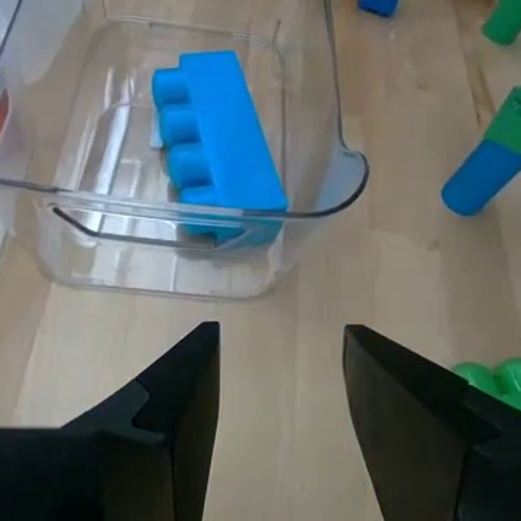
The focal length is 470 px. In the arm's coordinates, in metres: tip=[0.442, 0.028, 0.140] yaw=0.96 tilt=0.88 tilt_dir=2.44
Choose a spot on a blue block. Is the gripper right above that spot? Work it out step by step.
Blue block: pixel (495, 164)
Spot straight below the gripper: (219, 447)
Error right in the image ≈ 0.163 m
Error up in the image ≈ 0.157 m
Image right, in the arm's axes = (cos(yaw), sin(yaw)) = (cos(0.96), sin(0.96)) = (0.574, 0.819)
Image up, in the arm's axes = (-sin(yaw), cos(yaw)) = (-0.819, 0.574)
Move = error right * image right + error up * image up = 0.163 * (0.574, 0.819) + 0.157 * (-0.819, 0.574) = (-0.035, 0.224) m
Goal = tip + move = (0.442, 0.028) + (-0.035, 0.224) = (0.407, 0.252) m
Length of the move = sqrt((-0.035)^2 + 0.224^2) = 0.227 m
Lined up (within 0.02 m)? 0.227 >= 0.02, so no
